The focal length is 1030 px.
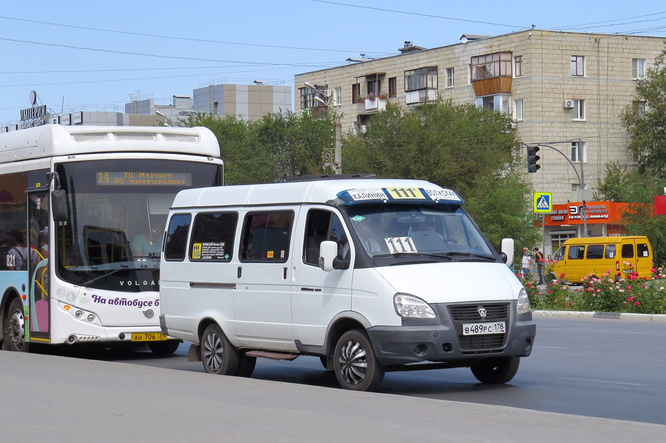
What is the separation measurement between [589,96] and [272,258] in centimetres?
6011

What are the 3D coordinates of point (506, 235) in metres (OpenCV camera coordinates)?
(9.04, 0.75, 53.38)

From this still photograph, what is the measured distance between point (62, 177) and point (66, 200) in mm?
427

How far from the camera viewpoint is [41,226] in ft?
49.1

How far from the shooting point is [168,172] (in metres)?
15.1

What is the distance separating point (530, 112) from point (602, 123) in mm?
5836

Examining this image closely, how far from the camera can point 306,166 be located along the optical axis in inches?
2830

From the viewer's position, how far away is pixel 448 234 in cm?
1087

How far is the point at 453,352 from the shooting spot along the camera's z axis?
9.95 meters

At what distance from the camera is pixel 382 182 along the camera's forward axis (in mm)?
11164

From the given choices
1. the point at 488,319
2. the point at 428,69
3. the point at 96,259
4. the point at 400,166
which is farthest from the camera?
the point at 428,69

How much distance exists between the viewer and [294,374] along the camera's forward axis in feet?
42.2

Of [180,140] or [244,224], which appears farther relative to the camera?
[180,140]

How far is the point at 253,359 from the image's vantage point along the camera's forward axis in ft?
40.4

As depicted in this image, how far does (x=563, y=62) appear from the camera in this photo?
220 ft

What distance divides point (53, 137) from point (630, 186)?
46763 mm

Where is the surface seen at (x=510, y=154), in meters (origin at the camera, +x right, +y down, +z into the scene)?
(11.01, -4.12, 63.53)

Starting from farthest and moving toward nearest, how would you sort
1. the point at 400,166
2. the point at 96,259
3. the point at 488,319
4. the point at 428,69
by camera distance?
the point at 428,69 > the point at 400,166 > the point at 96,259 > the point at 488,319

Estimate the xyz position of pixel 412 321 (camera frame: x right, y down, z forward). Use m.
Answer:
(0.77, 0.97, 9.93)

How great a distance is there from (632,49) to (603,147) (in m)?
7.08

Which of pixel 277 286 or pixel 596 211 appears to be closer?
pixel 277 286

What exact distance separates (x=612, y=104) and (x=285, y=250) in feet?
203
